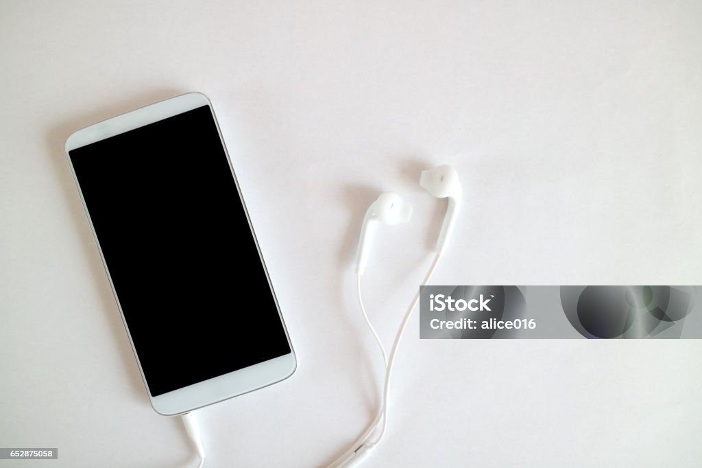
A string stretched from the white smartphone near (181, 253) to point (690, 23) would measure 28.1 cm.
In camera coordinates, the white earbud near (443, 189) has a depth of 23.8 cm.
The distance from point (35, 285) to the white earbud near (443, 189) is 21.7 cm.
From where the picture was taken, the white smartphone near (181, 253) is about 24.5 cm away.
